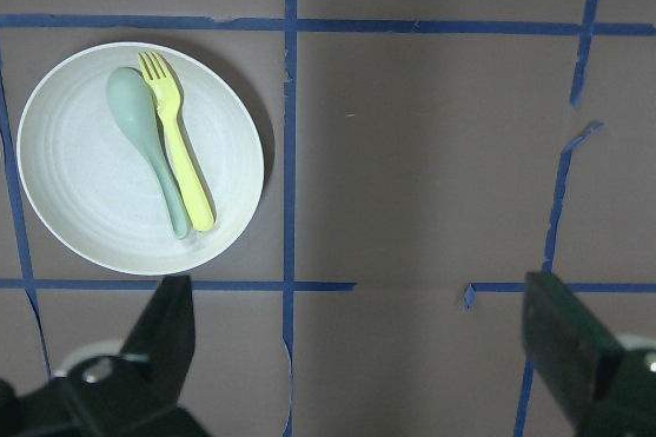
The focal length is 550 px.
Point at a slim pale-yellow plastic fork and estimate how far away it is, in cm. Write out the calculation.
Position in the image: (157, 72)
Opposite edges: (151, 52), (208, 229)
Span in the image = sqrt((208 - 151)**2 + (229 - 52)**2) = 186 px
Real span ~ 15.5 cm
Depth = focal length * real span / span in the image = 550 * 15.5 / 186 = 45.8 cm
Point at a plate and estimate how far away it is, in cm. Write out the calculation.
Position in the image: (91, 189)
Opposite edges: (18, 158), (262, 158)
Span in the image = 262 - 18 = 244 px
Real span ~ 19.5 cm
Depth = focal length * real span / span in the image = 550 * 19.5 / 244 = 44.0 cm
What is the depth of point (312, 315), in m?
0.52
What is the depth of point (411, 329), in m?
0.53
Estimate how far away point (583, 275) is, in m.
0.51
